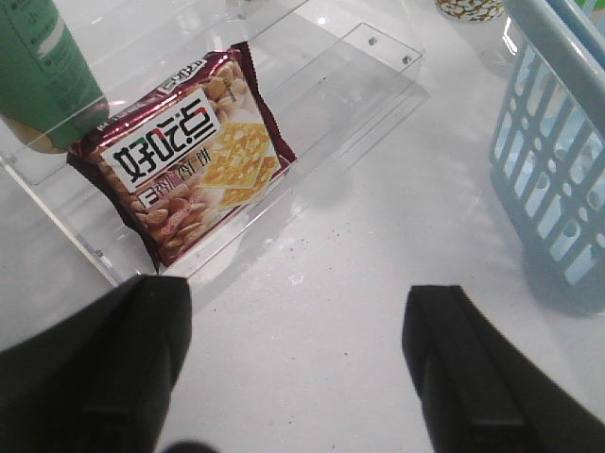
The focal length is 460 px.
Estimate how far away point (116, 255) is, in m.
0.390
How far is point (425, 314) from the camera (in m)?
0.097
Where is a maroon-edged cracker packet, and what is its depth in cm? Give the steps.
Pixel: (194, 153)
Opposite edges: (116, 207), (265, 105)
Size in pixels = √((265 − 116)² + (207 − 105)²) = 181 px
Physical size ≈ 13.6 cm
Distance = focal length × physical size ÷ size in pixels = 460 × 13.6 ÷ 181 = 34.6 cm
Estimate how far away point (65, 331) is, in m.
0.083
